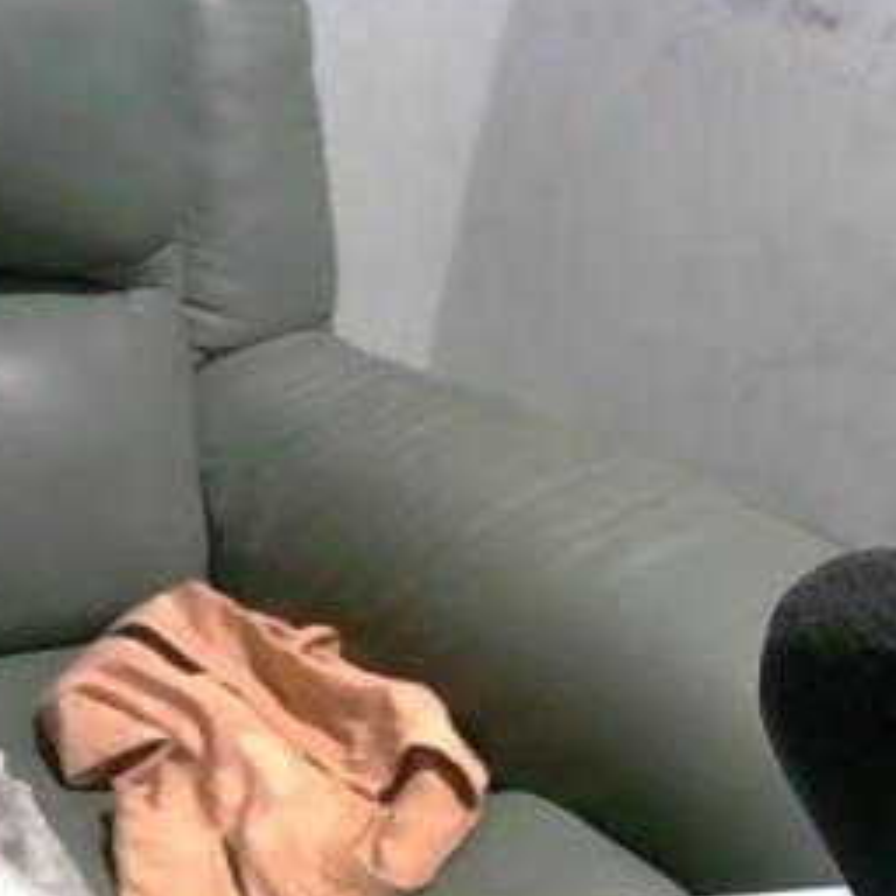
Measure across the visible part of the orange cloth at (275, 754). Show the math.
Actual size: about 19.2 cm
Edges: (116, 821), (429, 690)
Apparent size = sqrt((429 - 116)^2 + (821 - 690)^2) = 339 px
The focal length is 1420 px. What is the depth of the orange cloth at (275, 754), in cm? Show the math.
Distance from the camera = focal length * actual size / apparent size = 1420 * 19.2 / 339 = 80.4 cm
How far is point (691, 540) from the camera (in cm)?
84.6
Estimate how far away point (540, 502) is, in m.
0.87
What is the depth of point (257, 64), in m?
1.05
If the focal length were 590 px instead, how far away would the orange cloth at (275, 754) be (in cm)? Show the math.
Distance from the camera = focal length * actual size / apparent size = 590 * 19.2 / 339 = 33.4 cm
